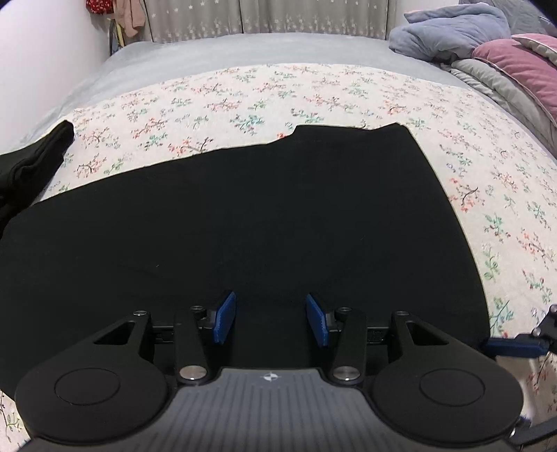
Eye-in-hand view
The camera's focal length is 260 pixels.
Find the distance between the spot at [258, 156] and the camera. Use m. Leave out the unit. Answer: 0.240
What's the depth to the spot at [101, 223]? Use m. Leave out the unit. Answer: 0.197
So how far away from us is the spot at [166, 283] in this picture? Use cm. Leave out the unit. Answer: 16.0
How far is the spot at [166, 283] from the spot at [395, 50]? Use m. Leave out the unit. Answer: 1.154
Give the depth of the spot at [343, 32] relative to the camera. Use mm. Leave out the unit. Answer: 1620
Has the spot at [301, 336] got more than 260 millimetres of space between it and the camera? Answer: no
